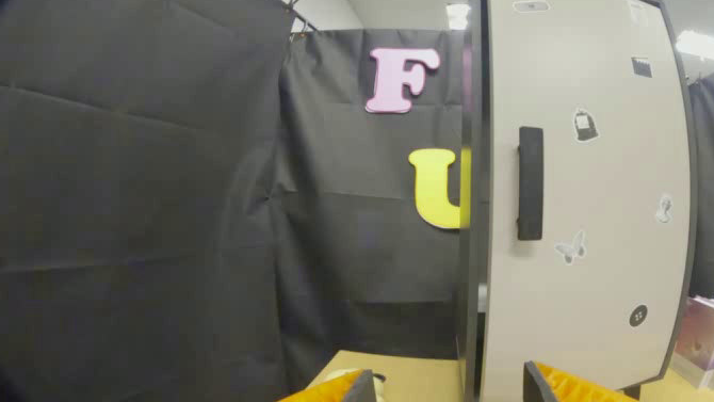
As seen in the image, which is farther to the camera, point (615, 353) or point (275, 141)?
point (275, 141)

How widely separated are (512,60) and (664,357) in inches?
23.96

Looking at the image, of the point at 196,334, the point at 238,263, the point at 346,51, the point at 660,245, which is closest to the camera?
the point at 660,245

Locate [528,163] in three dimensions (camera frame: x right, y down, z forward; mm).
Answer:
(191, -48, 346)

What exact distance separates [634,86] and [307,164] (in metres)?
1.066

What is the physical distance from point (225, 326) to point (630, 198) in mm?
1070

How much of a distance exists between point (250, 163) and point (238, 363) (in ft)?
2.457

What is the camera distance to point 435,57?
4.339 feet

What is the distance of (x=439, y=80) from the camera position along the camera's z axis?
1.310 m

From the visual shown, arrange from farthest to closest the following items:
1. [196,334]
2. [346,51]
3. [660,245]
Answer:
1. [346,51]
2. [196,334]
3. [660,245]

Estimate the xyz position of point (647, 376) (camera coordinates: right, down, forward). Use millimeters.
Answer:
(456, 358, 343)

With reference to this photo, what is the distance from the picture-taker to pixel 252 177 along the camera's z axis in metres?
1.148

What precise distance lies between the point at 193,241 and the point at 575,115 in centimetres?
96.7

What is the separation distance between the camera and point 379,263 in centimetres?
114.8

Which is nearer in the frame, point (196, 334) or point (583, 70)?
point (583, 70)

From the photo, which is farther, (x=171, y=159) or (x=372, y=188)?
(x=372, y=188)

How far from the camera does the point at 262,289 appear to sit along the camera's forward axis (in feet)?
3.662

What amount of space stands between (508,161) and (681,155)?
309 millimetres

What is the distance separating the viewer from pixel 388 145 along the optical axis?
4.140ft

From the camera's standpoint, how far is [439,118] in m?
1.266

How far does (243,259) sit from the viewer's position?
3.500ft

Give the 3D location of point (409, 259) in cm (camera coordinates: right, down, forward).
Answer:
(17.3, 22.6, 113.0)

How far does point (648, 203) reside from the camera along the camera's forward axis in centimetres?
34.2
